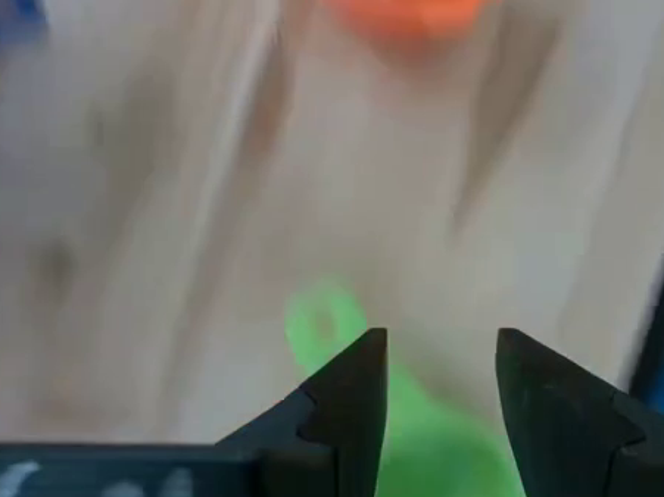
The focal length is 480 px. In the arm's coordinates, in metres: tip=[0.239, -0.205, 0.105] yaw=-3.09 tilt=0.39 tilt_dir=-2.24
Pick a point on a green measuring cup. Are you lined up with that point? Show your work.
Green measuring cup: at (449, 487)
Where the gripper would land: (362, 294)
Gap right in the picture: about 0.045 m
Gap up in the picture: about -0.102 m
Picture right, in the arm's axes = (cos(yaw), sin(yaw)) = (cos(-3.09), sin(-3.09)) = (-0.999, -0.052)
Picture up, in the arm's axes = (-sin(yaw), cos(yaw)) = (0.052, -0.999)
Move = gap right * picture right + gap up * picture up = 0.045 * (-0.999, -0.052) + (-0.102) * (0.052, -0.999) = (-0.050, 0.100) m
Goal = tip + move = (0.239, -0.205) + (-0.050, 0.100) = (0.189, -0.105) m
Length of the move = sqrt((-0.050)^2 + 0.100^2) = 0.112 m
Lined up (within 0.02 m)? 0.112 >= 0.02, so no
